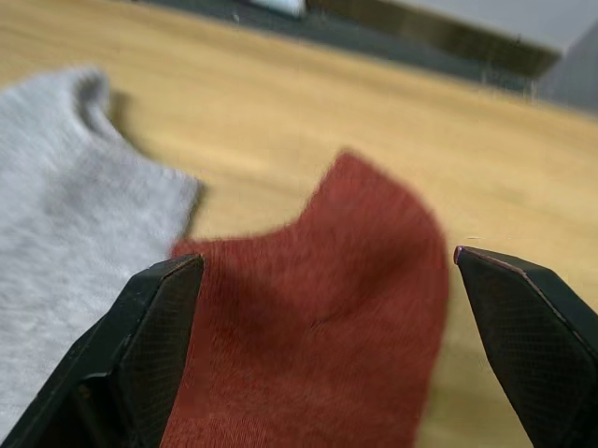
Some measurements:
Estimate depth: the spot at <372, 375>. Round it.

approx. 11 centimeters

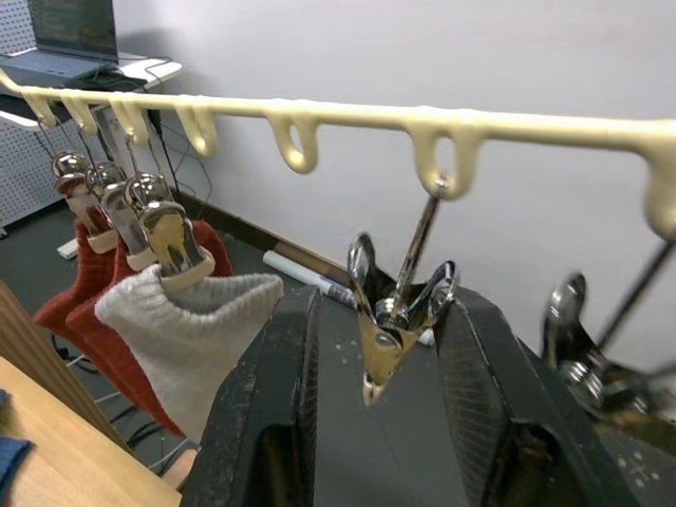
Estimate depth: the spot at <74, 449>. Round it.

approx. 29 centimeters

